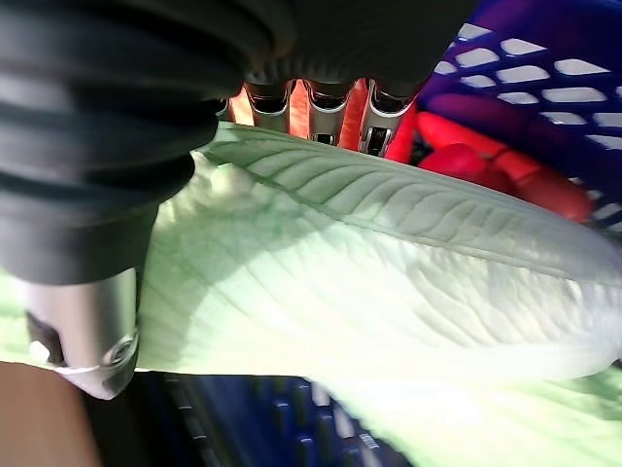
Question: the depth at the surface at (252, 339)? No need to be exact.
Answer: 9 centimeters.

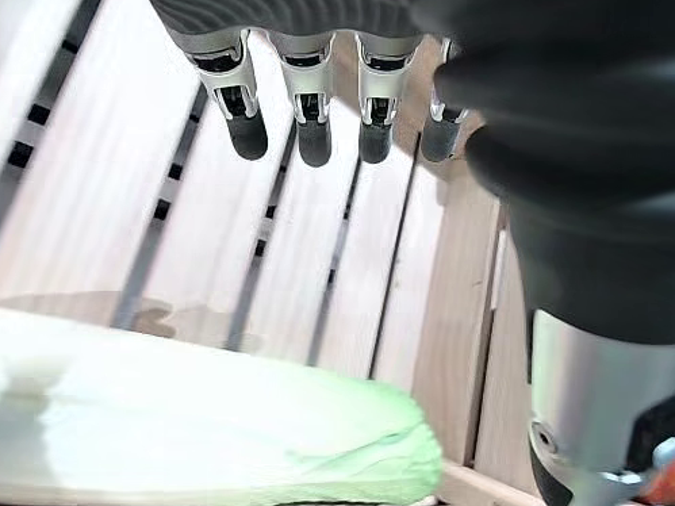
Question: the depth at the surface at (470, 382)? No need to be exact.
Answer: 40 centimeters.

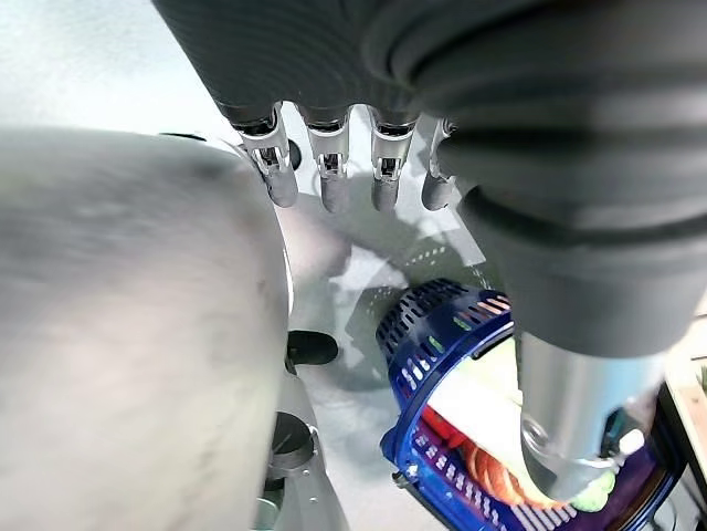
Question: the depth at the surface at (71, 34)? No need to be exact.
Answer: 51 centimeters.

